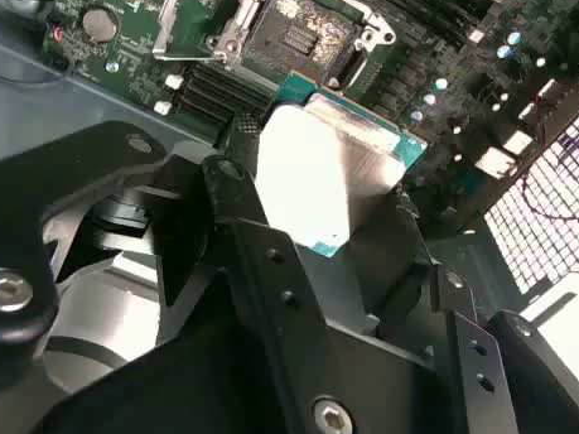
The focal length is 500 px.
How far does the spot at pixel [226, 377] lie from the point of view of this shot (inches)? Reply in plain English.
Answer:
About 2.8 inches.
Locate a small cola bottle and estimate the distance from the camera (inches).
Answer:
This image doesn't seem to have a small cola bottle in it.
